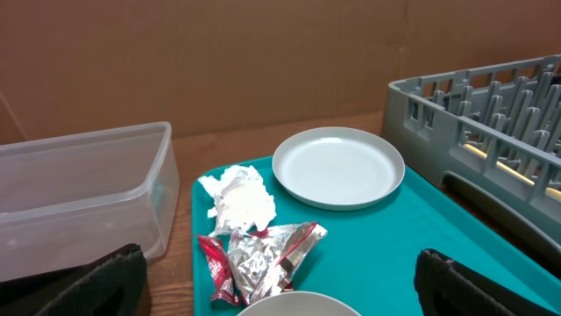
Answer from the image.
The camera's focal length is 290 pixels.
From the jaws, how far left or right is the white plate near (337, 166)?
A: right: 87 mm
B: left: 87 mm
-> A
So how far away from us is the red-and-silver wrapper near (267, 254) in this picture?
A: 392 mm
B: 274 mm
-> B
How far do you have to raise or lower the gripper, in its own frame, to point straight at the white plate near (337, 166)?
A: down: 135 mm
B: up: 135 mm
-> A
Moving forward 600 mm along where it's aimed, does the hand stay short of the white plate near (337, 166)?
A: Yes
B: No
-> B
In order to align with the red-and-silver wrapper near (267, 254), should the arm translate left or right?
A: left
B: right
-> A
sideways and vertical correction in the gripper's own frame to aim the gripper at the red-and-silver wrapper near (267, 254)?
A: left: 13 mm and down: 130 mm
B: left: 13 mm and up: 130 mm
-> A
